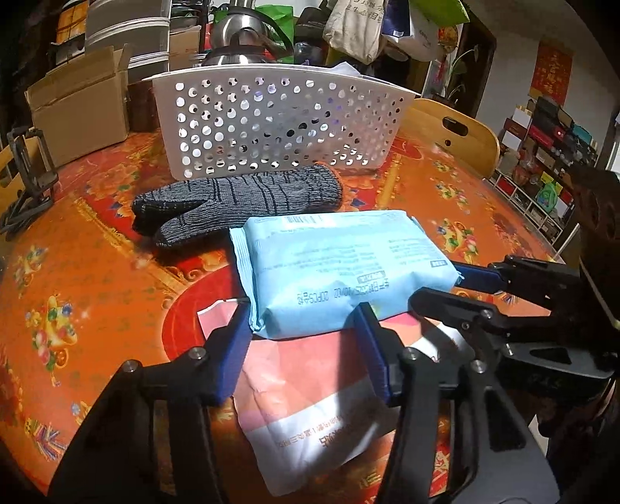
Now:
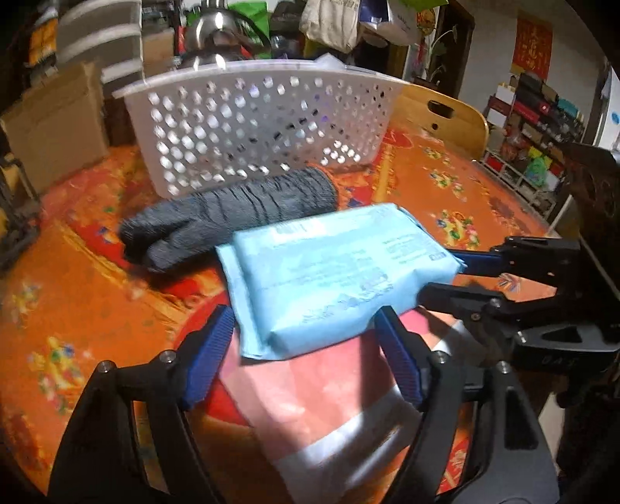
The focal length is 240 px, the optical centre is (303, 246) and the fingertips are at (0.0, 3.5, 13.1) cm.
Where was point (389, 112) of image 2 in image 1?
[399, 121]
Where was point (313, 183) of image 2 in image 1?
[319, 178]
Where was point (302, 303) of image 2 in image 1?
[300, 285]
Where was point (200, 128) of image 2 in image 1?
[219, 118]
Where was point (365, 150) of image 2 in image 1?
[373, 155]
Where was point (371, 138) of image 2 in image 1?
[379, 144]
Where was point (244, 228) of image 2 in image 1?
[255, 213]
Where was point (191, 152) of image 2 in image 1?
[208, 139]
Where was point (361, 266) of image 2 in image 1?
[362, 259]
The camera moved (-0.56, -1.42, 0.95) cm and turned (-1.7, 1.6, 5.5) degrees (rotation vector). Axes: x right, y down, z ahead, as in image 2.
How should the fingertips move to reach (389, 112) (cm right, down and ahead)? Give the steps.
Match in image 1: (399, 121)
Lens distortion: too large to triangulate
Depth: about 22.9 cm
Right of the camera: about 9.8 cm
Down from the camera: about -15.3 cm
From the fingertips = (right, down, depth) - fingertips = (9.8, -15.3, 22.9) - (0.0, 3.5, 13.1) = (9.8, -18.8, 9.8) cm
Would closing now pinch that exact spot? no
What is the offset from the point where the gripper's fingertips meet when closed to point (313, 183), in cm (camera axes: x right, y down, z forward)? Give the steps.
Match in image 1: (319, 178)
Lens distortion: small
With the camera's turn undone = (319, 178) rotated by (1.7, -1.6, -5.5) degrees = (305, 169)
Parallax in y = 169 - 183 = -14 px
Pixels from centre = 169 - 246 = -77 px
Depth = (focal length * move down - pixels from centre * move ahead) / parallax = (240 * (-1.42) - (-77) * 0.95) / (-14) = (-340.8 - (-73.15)) / (-14) = -267.65 / (-14) = 19.1 cm
Right of the camera: about 0.8 cm
Down from the camera: about -5.2 cm
From the fingertips = (right, down, depth) - fingertips = (0.8, -5.2, 19.1) - (0.0, 3.5, 13.1) = (0.8, -8.7, 6.0) cm
Would closing now pinch that exact spot? no
